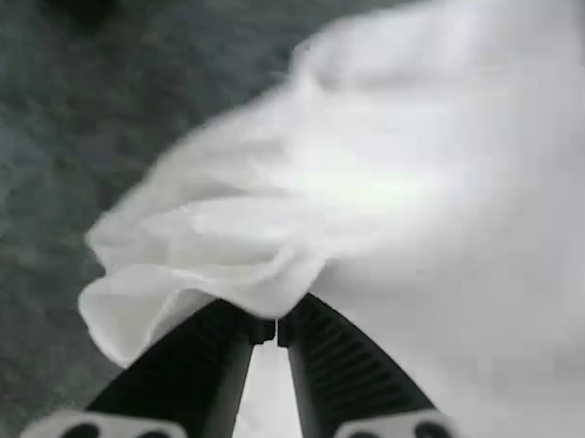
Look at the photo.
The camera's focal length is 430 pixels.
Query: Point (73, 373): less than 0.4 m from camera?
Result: yes
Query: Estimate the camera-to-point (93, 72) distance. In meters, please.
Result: It's 0.113 m away.
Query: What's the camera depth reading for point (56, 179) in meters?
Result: Approximately 0.129 m.
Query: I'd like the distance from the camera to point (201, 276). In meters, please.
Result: Roughly 0.133 m from the viewpoint.
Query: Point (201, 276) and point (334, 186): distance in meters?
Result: 0.050 m
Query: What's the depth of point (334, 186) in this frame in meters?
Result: Approximately 0.118 m.
